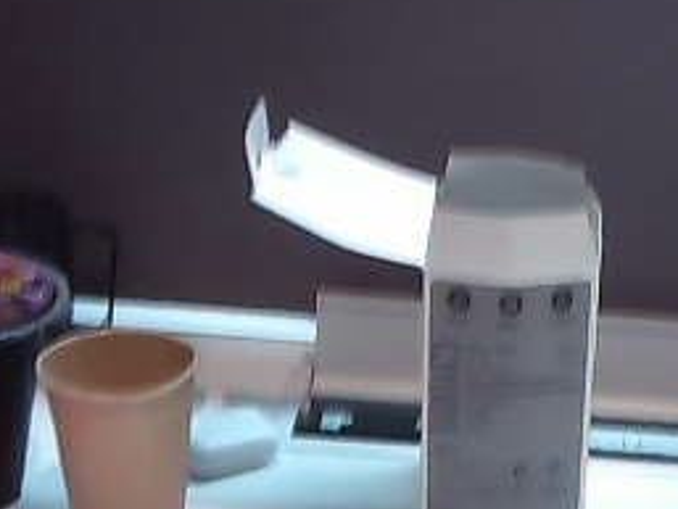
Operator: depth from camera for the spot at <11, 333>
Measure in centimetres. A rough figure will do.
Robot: about 59 centimetres
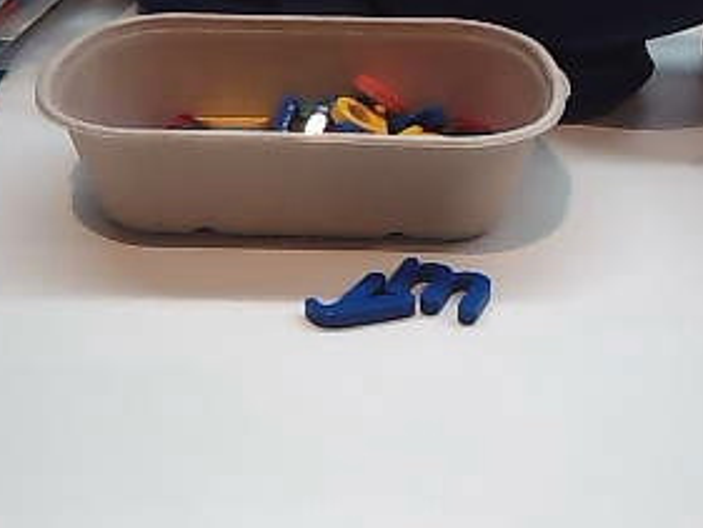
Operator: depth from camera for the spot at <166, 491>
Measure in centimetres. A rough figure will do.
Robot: about 30 centimetres
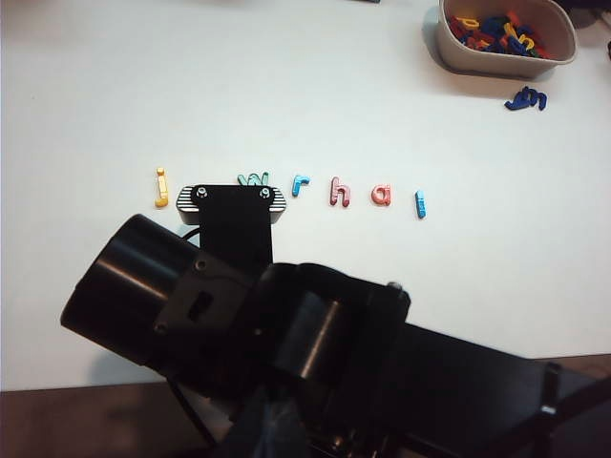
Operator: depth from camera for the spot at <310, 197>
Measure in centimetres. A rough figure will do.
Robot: about 46 centimetres
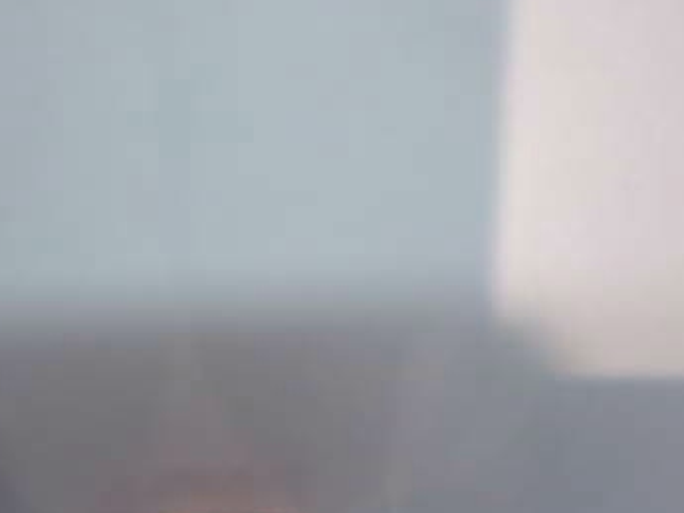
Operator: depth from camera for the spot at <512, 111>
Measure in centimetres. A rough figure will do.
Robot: about 9 centimetres
